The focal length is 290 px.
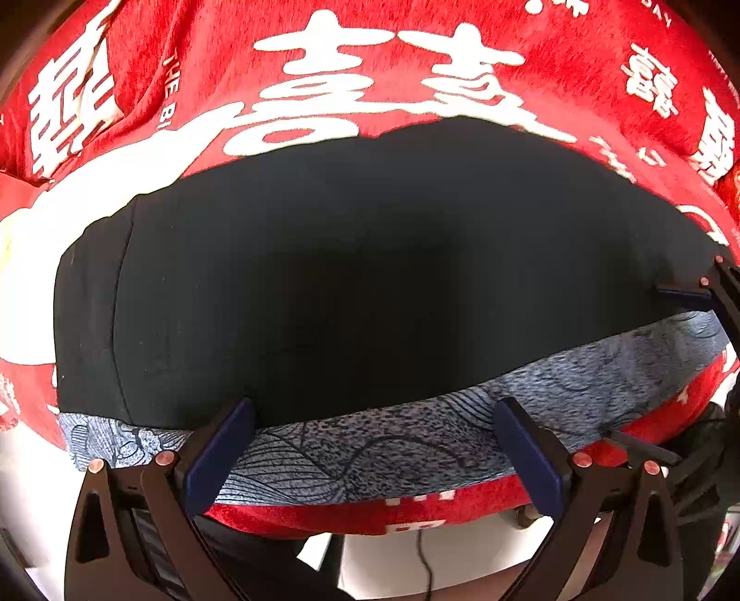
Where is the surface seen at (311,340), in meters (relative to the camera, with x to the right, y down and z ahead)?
(-0.025, 0.010, 0.114)

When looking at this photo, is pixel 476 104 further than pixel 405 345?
Yes

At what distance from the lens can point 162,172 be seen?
18.6cm

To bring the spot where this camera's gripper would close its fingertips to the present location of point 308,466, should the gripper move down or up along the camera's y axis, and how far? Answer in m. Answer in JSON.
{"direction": "down", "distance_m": 0.025}

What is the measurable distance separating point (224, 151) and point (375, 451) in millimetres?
240

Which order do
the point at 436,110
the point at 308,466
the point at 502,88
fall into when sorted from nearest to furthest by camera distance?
the point at 308,466 < the point at 436,110 < the point at 502,88

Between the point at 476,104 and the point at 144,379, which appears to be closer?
the point at 144,379

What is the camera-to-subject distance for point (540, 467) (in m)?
0.065

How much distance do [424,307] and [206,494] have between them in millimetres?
107

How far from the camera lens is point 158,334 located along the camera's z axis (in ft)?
0.374

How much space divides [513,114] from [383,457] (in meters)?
0.312

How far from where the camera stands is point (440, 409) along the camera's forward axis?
0.107 m

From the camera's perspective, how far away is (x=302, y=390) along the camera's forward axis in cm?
10.8

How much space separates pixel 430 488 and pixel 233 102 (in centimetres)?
41.1

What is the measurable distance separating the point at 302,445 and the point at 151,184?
0.251 metres

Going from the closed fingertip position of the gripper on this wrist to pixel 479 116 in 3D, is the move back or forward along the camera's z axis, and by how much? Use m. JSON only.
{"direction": "forward", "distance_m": 0.071}

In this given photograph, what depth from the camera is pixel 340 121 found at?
0.196 metres

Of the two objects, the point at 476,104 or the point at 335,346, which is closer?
the point at 335,346

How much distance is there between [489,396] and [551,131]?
0.278 meters

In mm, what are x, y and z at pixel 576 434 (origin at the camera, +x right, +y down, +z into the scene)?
(100, 59, 104)

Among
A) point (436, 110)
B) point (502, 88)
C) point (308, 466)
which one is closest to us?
point (308, 466)

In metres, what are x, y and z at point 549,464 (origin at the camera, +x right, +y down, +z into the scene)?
(0.050, 0.043, 0.061)

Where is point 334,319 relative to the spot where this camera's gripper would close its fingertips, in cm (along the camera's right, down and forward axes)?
(-1.6, -3.3, -1.4)

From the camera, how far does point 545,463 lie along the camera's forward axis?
0.063 metres

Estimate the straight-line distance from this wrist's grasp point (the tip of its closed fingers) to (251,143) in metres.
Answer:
0.207

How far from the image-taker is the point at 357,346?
0.113m

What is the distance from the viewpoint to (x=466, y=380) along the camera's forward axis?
110mm
